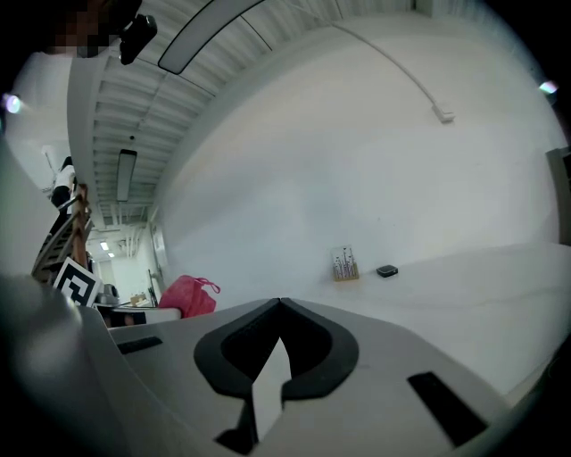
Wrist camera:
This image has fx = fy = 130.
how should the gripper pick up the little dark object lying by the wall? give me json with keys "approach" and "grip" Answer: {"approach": "come in slowly from above, keeping clear of the wall and the upright item beside it", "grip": "close gently on its opposite sides, then lift straight up"}
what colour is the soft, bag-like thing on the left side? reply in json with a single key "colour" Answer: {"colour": "pink"}
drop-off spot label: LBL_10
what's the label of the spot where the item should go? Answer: the item should go to the spot labelled LBL_10.
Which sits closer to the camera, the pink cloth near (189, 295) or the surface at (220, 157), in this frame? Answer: the pink cloth near (189, 295)
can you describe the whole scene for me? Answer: it's a wide fisheye view of a bright room with a big white wall and a ribbed white ceiling with long light fixtures. a white surface runs along the wall with a small upright item and a little dark object on it, and there's something pink and soft off to the left. the grey and black gripper fills the bottom of the view, and a black and white square marker sits at the far left.
